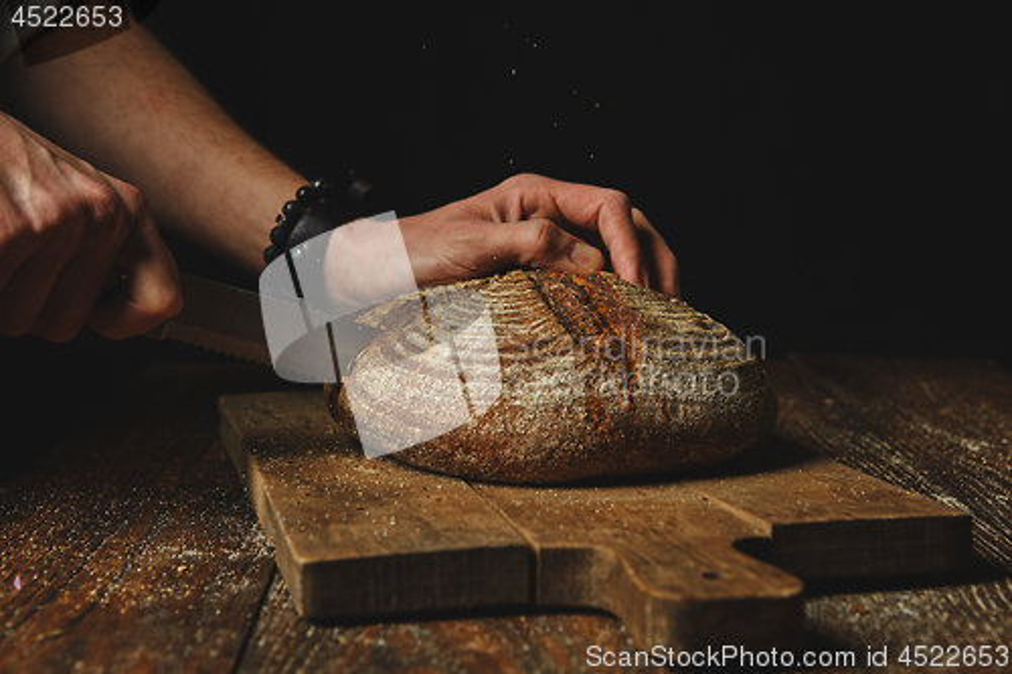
Distance of the knife from the lens?
(1) 20 centimeters
(2) 56 centimeters
(3) 28 centimeters
(4) 40 centimeters
2
how far away is the point at (x=144, y=86) from the camera in this shot
(1) 72 centimeters
(2) 44 centimeters
1
Can you tell how far the black beaded bracelet is from the camera?
(1) 124 centimeters
(2) 65 centimeters
(3) 34 centimeters
(4) 237 centimeters
2
Pick the nearer of the crusty bread loaf @ (x=569, y=383) and the wooden cutting board.
(1) the wooden cutting board
(2) the crusty bread loaf
1
Determine whether the point at (x=343, y=233) or the point at (x=385, y=438) is closer to the camera.
(1) the point at (x=385, y=438)
(2) the point at (x=343, y=233)
1
Quick one: depth of the point at (x=365, y=381)?
(1) 34 centimeters
(2) 132 centimeters
(3) 54 centimeters
(4) 84 centimeters
3
